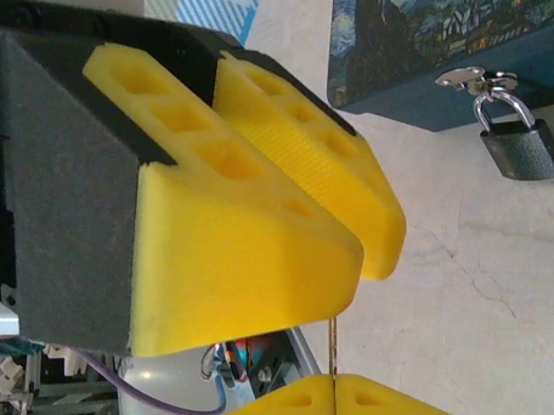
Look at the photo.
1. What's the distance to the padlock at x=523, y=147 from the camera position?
Close to 0.214 m.
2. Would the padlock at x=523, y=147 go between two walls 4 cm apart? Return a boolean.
True
